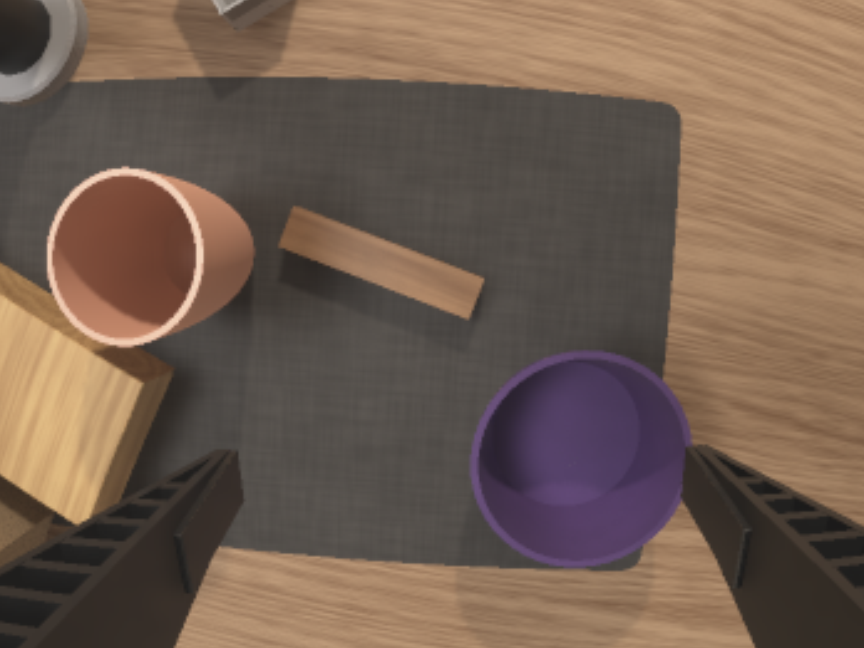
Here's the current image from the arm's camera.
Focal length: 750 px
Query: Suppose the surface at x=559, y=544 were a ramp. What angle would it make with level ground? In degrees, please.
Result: 80
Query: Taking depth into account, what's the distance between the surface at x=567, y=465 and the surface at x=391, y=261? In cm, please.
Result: 16.4
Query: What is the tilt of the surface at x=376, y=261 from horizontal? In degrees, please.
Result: 0
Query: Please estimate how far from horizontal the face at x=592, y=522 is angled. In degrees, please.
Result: 79
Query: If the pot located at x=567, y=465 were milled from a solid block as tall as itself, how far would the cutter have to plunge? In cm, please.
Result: 6.1
